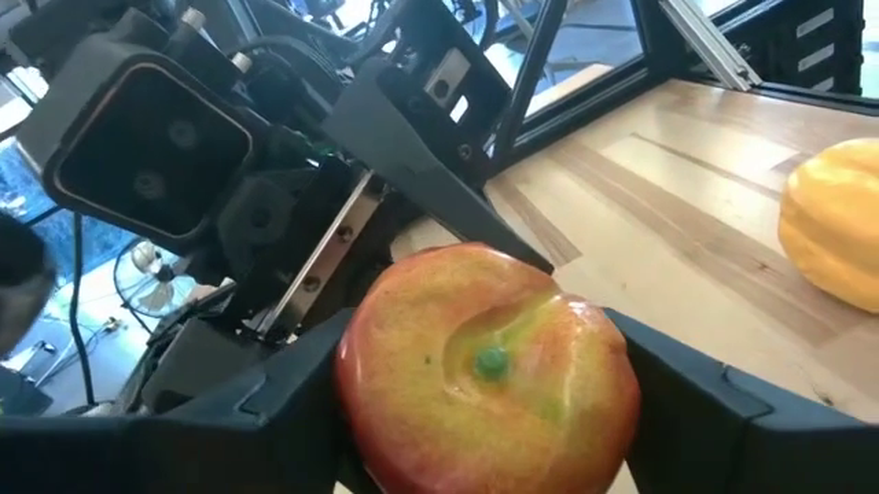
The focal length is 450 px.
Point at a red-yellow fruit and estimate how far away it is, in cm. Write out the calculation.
Position in the image: (489, 391)
Edge pixels: (337, 368), (631, 368)
Apparent size = 631 − 337 = 294 px
Physical size ≈ 5.1 cm
Distance from the camera = focal length × physical size ÷ apparent size = 450 × 5.1 ÷ 294 = 7.8 cm
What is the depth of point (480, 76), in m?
0.168
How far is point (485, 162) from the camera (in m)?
0.162
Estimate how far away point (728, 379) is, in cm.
6.9
